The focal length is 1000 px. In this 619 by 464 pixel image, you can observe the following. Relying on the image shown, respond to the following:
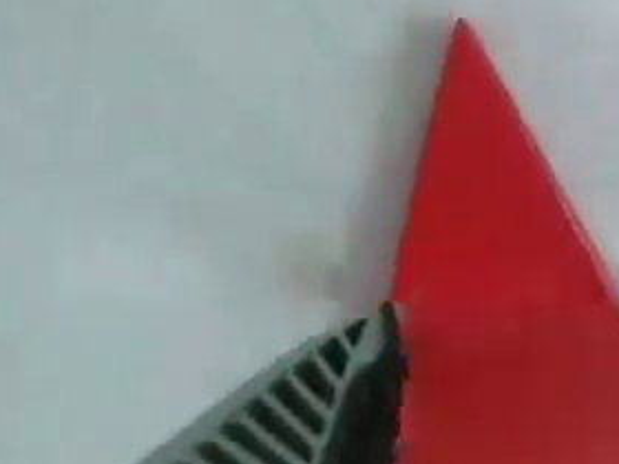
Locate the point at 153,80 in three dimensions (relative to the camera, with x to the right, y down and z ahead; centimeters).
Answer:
(-1.9, -1.9, 12.8)

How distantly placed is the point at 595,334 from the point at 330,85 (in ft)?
0.155

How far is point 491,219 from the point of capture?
0.407ft

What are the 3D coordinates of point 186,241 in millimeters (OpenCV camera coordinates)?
(-16, 1, 135)

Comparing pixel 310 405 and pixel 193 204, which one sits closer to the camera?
pixel 310 405

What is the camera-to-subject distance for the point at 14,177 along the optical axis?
0.431 feet

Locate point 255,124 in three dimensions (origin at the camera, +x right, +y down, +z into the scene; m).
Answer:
(-0.007, -0.014, 0.130)

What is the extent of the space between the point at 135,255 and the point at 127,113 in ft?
0.061

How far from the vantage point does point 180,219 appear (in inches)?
5.27

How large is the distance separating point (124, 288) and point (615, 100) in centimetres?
6.9

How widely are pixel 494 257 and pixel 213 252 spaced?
3.7cm

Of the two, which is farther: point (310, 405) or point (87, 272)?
point (87, 272)

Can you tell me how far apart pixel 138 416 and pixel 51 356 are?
0.045 feet

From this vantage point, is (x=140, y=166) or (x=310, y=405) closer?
(x=310, y=405)

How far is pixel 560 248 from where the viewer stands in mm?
124

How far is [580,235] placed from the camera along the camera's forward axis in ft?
0.408

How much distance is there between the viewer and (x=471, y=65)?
0.401 feet

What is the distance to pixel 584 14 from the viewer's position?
12.4 centimetres

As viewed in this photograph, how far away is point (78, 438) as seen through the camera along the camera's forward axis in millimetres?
141

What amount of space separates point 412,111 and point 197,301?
1.50 inches

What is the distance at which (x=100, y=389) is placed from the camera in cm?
13.9
